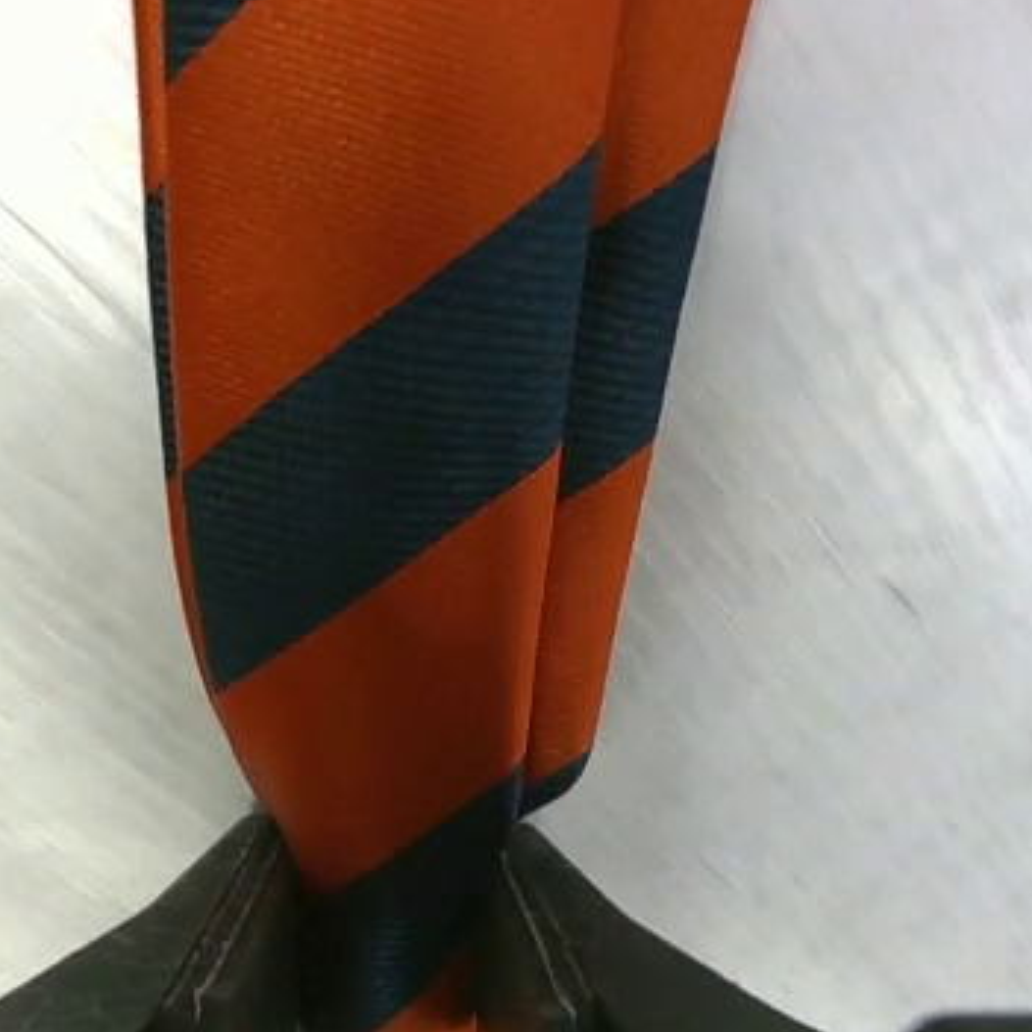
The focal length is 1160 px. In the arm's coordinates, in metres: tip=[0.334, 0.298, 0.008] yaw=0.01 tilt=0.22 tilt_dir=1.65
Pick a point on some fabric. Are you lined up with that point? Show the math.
Fabric: at (430, 183)
Going straight down, the gripper lands at: (365, 823)
Gap right in the picture: about 0.006 m
Gap up in the picture: about 0.082 m
Picture right, in the arm's axes = (cos(yaw), sin(yaw)) = (cos(0.01), sin(0.01)) = (1.000, 0.010)
Picture up, in the arm's axes = (-sin(yaw), cos(yaw)) = (-0.010, 1.000)
Move = gap right * picture right + gap up * picture up = 0.006 * (1.000, 0.010) + 0.082 * (-0.010, 1.000) = (0.005, 0.082) m
Target = tip + move = (0.334, 0.298) + (0.005, 0.082) = (0.339, 0.380) m
Length of the move = sqrt(0.005^2 + 0.082^2) = 0.082 m
Lined up (within 0.02 m)? 0.082 >= 0.02, so no
